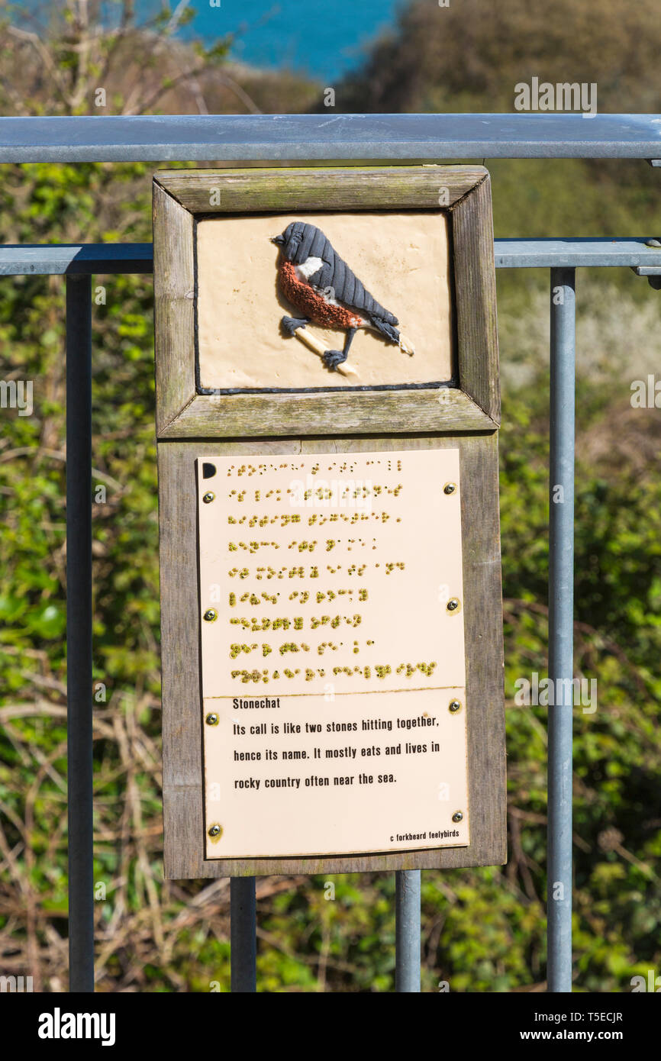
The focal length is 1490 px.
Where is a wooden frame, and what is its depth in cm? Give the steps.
Position in the image: (307, 432)
Endpoints: (324, 172), (329, 872)
Size in pixels = sqrt((329 - 324)^2 + (872 - 172)^2) = 700 px
Real size ≈ 43.1 cm
Depth = focal length * real size / size in pixels = 1490 * 43.1 / 700 = 91.7 cm
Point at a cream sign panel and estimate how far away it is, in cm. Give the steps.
Position in the image: (331, 653)
Endpoints: (331, 456), (334, 853)
Size in pixels = sqrt((334 - 331)^2 + (853 - 456)^2) = 397 px
Real size ≈ 24.8 cm
Depth = focal length * real size / size in pixels = 1490 * 24.8 / 397 = 93.1 cm
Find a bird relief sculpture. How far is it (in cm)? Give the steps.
Position in the image: (328, 296)
Endpoints: (282, 233), (410, 354)
Size in pixels = sqrt((410 - 282)^2 + (354 - 233)^2) = 176 px
Real size ≈ 10.8 cm
Depth = focal length * real size / size in pixels = 1490 * 10.8 / 176 = 91.4 cm
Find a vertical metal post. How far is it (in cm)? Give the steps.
Position in the image: (562, 614)
Endpoints: (557, 990), (562, 269)
Size in pixels = sqrt((562 - 557)^2 + (990 - 269)^2) = 721 px
Real size ≈ 47.9 cm
Depth = focal length * real size / size in pixels = 1490 * 47.9 / 721 = 99.0 cm
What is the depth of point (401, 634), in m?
0.932
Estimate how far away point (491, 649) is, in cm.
93.9
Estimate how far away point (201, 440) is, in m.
0.917
